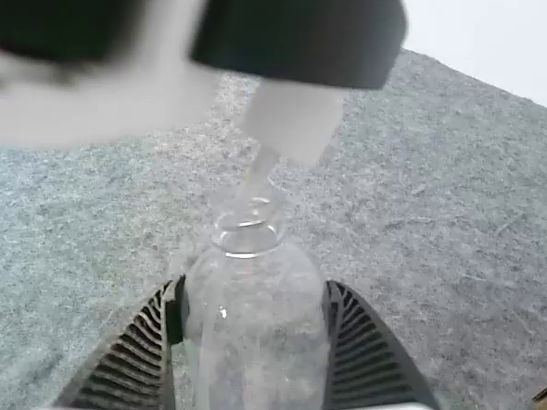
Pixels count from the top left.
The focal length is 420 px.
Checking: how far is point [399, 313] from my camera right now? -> approx. 24.2 centimeters
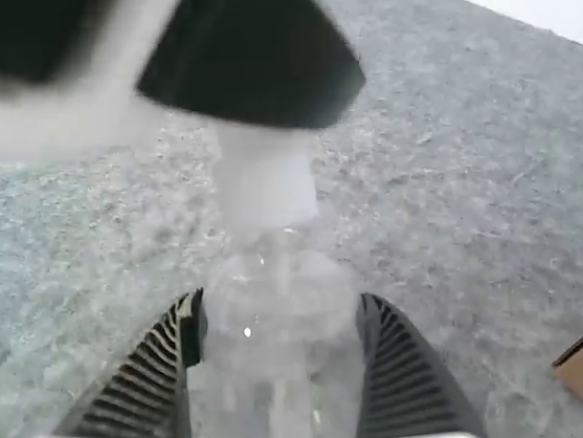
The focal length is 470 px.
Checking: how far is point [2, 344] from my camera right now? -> approx. 22.4 centimeters
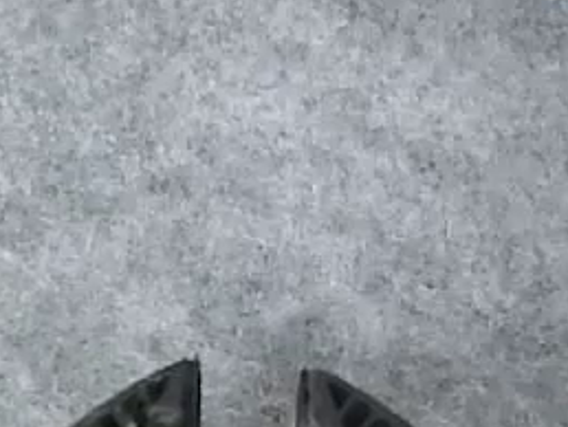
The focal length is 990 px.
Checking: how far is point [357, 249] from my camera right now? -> approx. 16.3 centimeters
